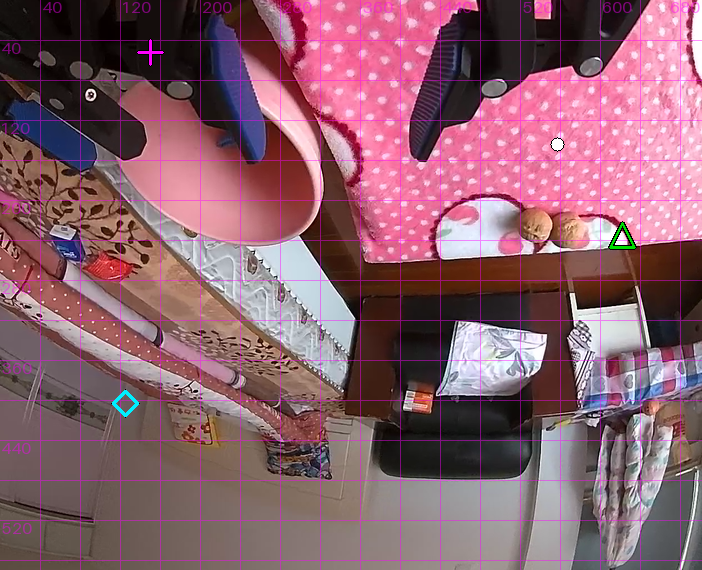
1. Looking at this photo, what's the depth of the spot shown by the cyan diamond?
~238.8 cm.
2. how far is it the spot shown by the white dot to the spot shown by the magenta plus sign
~29.4 cm.
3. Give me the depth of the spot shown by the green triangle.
~29.7 cm.
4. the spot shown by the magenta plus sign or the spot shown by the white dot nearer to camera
The spot shown by the magenta plus sign.
